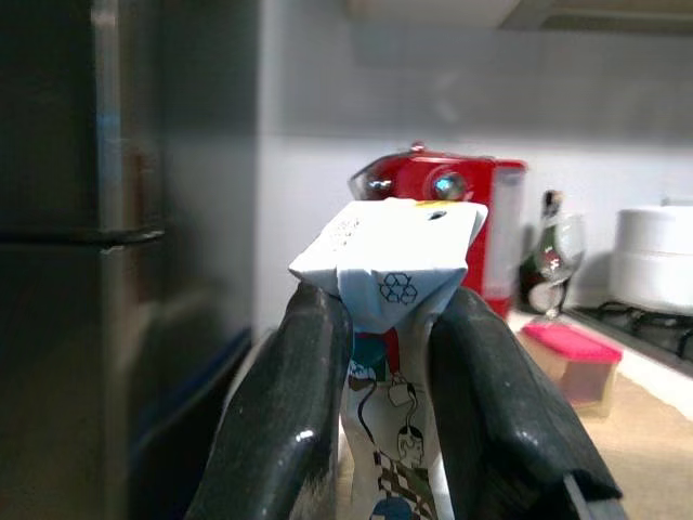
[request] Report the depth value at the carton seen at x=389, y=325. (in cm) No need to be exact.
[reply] 9 centimeters
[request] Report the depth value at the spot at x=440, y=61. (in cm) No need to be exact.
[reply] 85 centimeters
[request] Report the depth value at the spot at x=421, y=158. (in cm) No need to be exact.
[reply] 65 centimeters
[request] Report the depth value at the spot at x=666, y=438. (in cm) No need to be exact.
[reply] 39 centimeters
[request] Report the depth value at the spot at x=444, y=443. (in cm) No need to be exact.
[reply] 8 centimeters
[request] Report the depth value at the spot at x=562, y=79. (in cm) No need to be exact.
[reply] 86 centimeters
